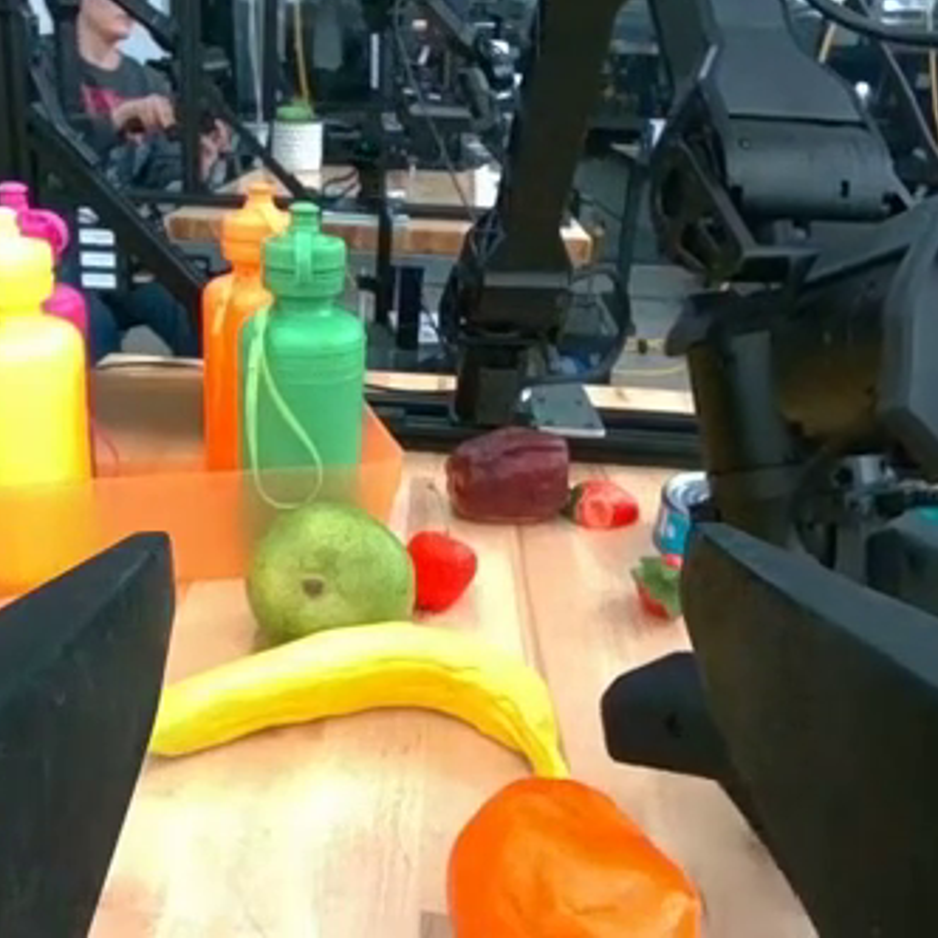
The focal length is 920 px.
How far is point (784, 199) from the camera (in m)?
0.30
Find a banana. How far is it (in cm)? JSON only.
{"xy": [346, 671], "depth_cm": 39.4}
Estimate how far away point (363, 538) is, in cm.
43.1
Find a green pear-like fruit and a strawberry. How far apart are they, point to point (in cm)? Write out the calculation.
Green pear-like fruit: at (331, 580), depth ≈ 42.1 cm
Strawberry: at (444, 560), depth ≈ 49.0 cm
Offset in the image plane ≈ 5.8 cm
Depth offset = 49.0 − 42.1 = 6.9 cm
Distance = √(offset in the image plane² + depth offset²) = √(5.8² + 6.9²) = 9.0 cm
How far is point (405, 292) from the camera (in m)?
1.65
